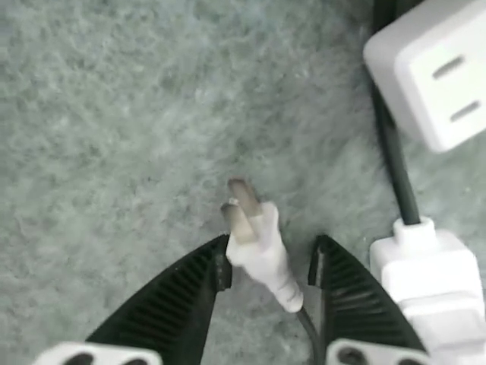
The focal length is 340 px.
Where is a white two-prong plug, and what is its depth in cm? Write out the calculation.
Location: (257, 242)
Opposite edges: (227, 256), (282, 240)
Size in the image = √((282 - 227)² + (256 - 240)²) = 57 px
Actual size ≈ 1.8 cm
Distance from the camera = focal length × actual size / size in the image = 340 × 1.8 / 57 = 10.7 cm
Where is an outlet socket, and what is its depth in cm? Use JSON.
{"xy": [433, 72], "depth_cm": 7.4}
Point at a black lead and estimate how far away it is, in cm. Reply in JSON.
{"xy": [395, 152], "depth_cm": 10.5}
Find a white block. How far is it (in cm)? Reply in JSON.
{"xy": [425, 282], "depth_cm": 10.5}
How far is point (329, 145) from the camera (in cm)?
10.7
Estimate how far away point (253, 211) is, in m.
0.108
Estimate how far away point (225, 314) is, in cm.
14.2
